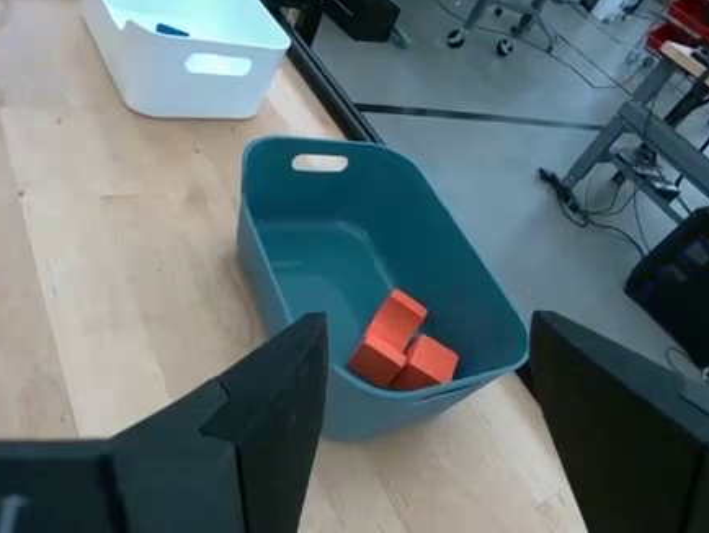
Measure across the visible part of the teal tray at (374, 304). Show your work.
Real size ≈ 15.2 cm
Edges: (264, 320), (453, 220)
Size in pixels = √((453 - 264)² + (320 - 220)²) = 214 px
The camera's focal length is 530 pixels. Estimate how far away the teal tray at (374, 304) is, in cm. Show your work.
Distance from the camera = focal length × real size / size in pixels = 530 × 15.2 / 214 = 37.6 cm
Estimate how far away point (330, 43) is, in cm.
274.3
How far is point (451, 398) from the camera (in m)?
0.305
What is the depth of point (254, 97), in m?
0.479
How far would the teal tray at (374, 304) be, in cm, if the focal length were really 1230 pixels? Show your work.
Distance from the camera = focal length × real size / size in pixels = 1230 × 15.2 / 214 = 87.4 cm
